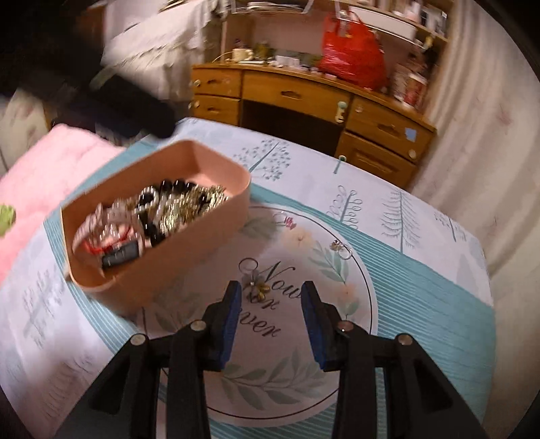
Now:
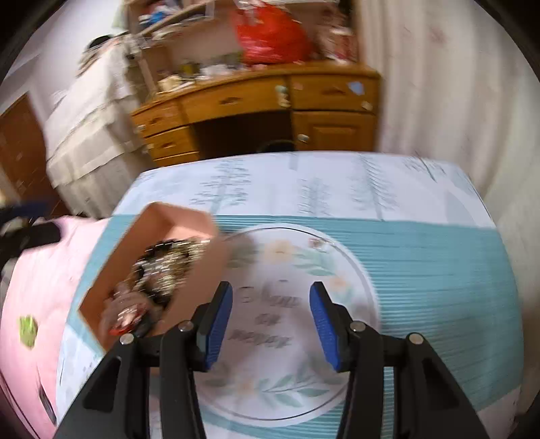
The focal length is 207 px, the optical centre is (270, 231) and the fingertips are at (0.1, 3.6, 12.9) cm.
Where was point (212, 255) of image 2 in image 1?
[229, 212]
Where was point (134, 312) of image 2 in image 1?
[120, 237]
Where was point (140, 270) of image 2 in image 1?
[146, 197]
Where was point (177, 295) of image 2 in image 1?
[171, 238]
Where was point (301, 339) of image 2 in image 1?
[295, 334]
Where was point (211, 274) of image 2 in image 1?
[220, 232]
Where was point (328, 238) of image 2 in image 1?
[349, 247]
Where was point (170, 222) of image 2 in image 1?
[198, 166]
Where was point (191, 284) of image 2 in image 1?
[192, 232]
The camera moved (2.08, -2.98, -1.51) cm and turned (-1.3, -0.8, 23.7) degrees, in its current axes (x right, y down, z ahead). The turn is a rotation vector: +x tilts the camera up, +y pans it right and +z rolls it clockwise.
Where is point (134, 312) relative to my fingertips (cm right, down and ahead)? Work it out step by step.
In image 1: (120, 237)
Lens distortion: too large to triangulate
Depth: about 17.6 cm
Right of the camera: about -14.7 cm
Down from the camera: about 8.8 cm
From the fingertips = (right, down, depth) - fingertips = (-14.7, 8.8, 17.6) - (0.1, 3.6, 12.9) = (-14.8, 5.2, 4.7) cm
Would closing now pinch that exact spot? no
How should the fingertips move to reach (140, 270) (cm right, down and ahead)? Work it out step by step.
In image 1: (146, 197)
Lens distortion: too large to triangulate
Depth: about 20.5 cm
Right of the camera: about -15.3 cm
Down from the camera: about 4.5 cm
From the fingertips = (right, down, depth) - fingertips = (-15.3, 4.5, 20.5) - (0.1, 3.6, 12.9) = (-15.4, 0.9, 7.6) cm
Would closing now pinch that exact spot? no
